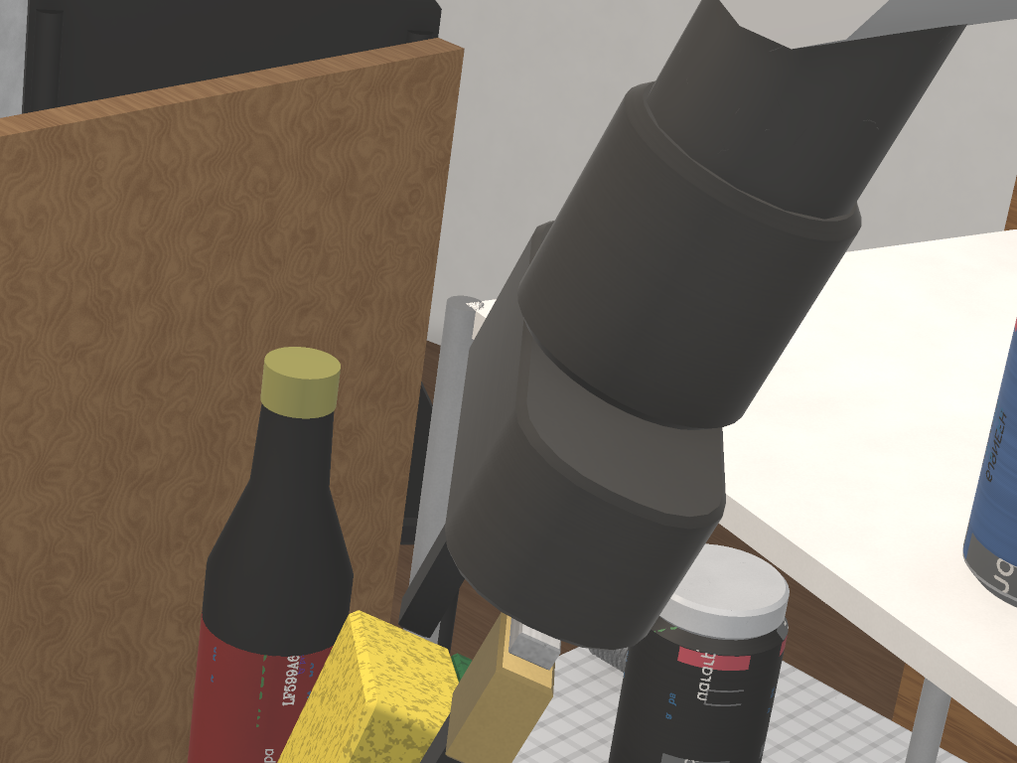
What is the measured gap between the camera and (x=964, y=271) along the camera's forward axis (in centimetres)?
94.8

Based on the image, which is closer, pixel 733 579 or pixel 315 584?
pixel 315 584

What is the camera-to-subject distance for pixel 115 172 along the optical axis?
1.217 m

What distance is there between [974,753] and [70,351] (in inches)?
25.82

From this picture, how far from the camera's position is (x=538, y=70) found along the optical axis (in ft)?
12.167

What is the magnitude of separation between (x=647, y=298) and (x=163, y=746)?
3.022 feet

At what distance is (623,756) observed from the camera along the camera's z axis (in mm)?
1154

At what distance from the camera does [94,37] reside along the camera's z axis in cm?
255.9

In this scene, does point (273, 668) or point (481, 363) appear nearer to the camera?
point (481, 363)

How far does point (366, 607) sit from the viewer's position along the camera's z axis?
1.497m

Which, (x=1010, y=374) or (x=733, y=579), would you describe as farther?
(x=733, y=579)

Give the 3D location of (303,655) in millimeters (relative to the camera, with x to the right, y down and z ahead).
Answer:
(-82, 110, 1021)

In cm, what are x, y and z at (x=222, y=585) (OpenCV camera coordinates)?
(-11.4, 8.2, 101.5)

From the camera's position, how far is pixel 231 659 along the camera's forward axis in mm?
1022

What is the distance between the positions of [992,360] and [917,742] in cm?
28.2

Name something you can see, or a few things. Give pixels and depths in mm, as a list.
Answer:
- bottle (273,573): 1007 mm

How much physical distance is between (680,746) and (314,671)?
0.630ft

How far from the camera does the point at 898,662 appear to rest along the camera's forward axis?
323.7cm
